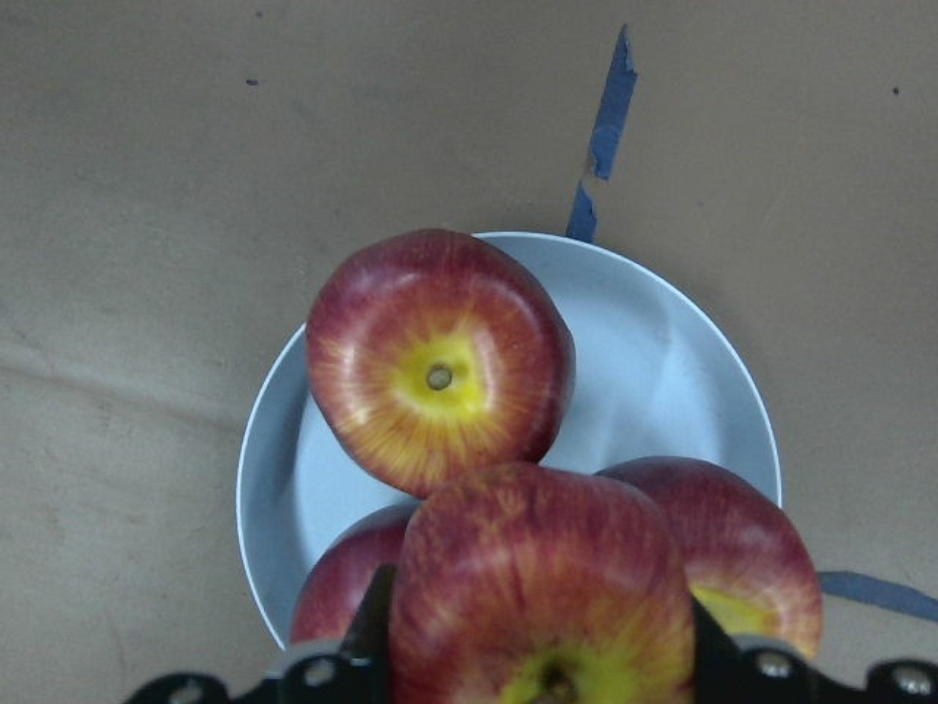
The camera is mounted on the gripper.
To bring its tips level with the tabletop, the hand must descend 9 centimeters.
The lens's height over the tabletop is 25 centimeters.
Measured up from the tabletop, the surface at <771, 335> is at 0 centimeters.
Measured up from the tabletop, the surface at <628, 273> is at 2 centimeters.
